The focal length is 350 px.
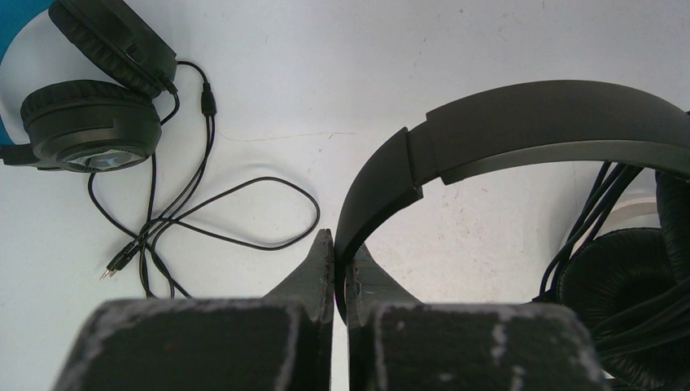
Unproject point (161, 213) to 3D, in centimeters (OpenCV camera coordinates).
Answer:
(-20.0, 1.9, 37.4)

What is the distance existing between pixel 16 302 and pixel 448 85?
52.5 centimetres

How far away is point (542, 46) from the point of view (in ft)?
1.378

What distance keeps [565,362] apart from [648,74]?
0.567 m

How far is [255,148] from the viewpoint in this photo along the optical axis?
38.6 centimetres

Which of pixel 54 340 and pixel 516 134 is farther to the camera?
pixel 54 340

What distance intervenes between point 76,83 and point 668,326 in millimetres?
391

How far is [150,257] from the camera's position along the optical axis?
1.232 ft

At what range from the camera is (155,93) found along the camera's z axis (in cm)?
32.6

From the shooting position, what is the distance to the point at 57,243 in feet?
1.200

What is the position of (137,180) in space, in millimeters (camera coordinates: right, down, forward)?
(-226, -17, 373)

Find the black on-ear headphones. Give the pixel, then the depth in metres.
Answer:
[537, 122], 0.077 metres

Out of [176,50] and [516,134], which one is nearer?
[516,134]

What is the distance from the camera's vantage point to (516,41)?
416 mm

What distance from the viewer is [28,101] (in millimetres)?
272

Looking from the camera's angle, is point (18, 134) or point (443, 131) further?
point (18, 134)

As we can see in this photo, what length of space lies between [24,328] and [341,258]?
0.441 m

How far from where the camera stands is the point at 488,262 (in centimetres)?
42.1
